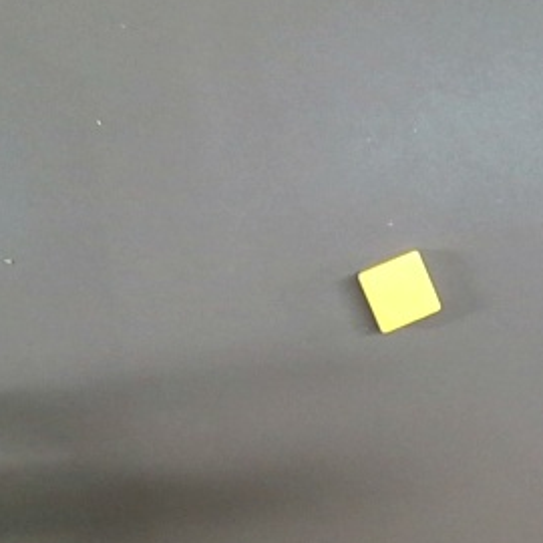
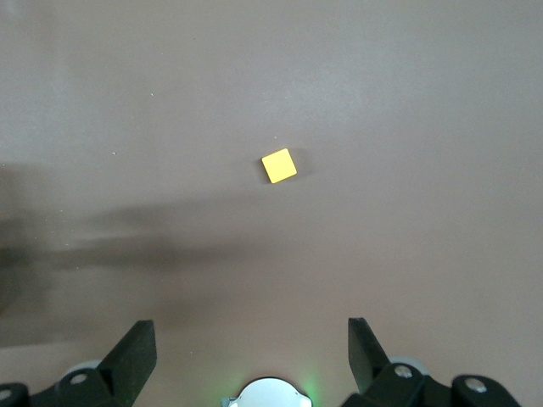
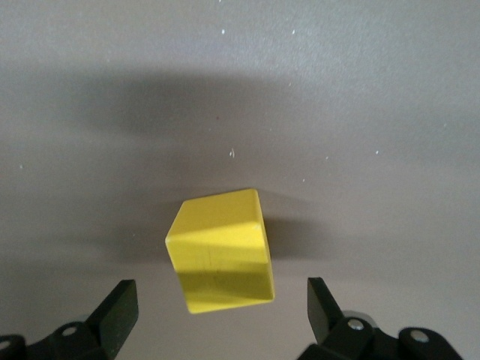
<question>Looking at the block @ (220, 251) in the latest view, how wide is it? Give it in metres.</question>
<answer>Just about 0.049 metres.</answer>
